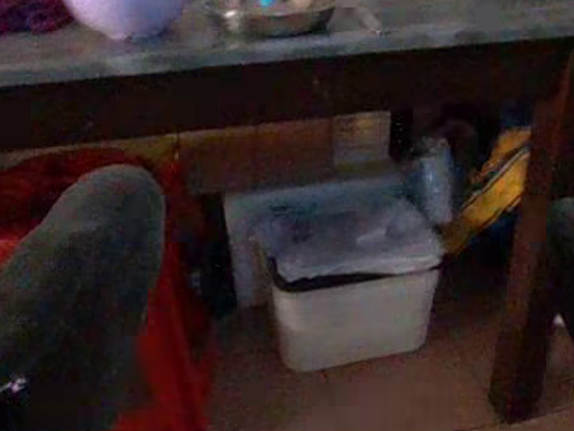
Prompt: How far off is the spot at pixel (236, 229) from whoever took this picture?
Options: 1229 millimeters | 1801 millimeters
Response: 1229 millimeters

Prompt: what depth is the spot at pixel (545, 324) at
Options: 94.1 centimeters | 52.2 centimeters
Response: 94.1 centimeters

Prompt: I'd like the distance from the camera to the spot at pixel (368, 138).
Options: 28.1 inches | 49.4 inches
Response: 49.4 inches

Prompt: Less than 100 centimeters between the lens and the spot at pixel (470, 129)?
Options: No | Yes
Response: No

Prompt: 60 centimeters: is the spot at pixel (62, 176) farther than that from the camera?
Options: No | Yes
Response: Yes

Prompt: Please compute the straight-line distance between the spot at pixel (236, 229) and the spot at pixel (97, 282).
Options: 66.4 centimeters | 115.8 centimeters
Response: 115.8 centimeters

